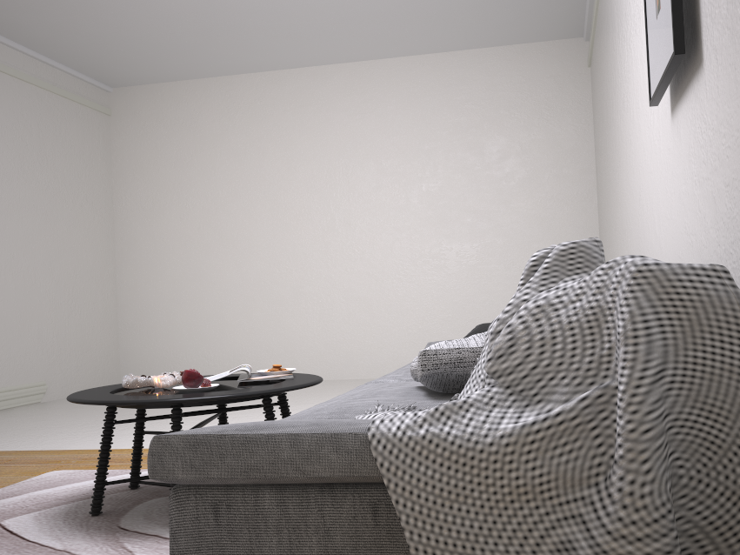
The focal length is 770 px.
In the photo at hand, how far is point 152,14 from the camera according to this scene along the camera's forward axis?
6.50 meters

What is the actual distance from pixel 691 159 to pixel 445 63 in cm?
572

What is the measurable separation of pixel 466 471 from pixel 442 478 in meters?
0.04

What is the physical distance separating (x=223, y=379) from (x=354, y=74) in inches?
206

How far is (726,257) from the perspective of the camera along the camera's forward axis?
1819mm

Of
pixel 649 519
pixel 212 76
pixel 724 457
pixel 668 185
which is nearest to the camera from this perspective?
pixel 649 519

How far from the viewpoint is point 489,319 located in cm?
749

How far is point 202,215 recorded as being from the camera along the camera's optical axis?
8.24m

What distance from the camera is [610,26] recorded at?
15.7 feet

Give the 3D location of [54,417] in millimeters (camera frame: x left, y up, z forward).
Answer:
(2405, -1068, 6033)

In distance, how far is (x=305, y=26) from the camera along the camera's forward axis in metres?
6.87

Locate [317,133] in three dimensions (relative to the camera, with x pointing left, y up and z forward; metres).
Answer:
(0.53, 1.47, 7.96)

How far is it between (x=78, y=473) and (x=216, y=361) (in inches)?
179

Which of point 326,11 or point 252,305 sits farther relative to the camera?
point 252,305

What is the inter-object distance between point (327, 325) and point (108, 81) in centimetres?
345

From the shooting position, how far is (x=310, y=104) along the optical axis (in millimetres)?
7987

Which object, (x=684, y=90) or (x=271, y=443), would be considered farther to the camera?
(x=684, y=90)

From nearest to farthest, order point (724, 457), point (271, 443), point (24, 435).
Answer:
point (724, 457)
point (271, 443)
point (24, 435)

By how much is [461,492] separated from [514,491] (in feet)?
0.29

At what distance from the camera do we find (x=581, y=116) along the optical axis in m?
7.32

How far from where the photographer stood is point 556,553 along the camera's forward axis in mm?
1204

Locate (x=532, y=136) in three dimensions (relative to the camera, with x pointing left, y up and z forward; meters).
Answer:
(-1.58, 1.37, 7.43)

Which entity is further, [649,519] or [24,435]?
[24,435]
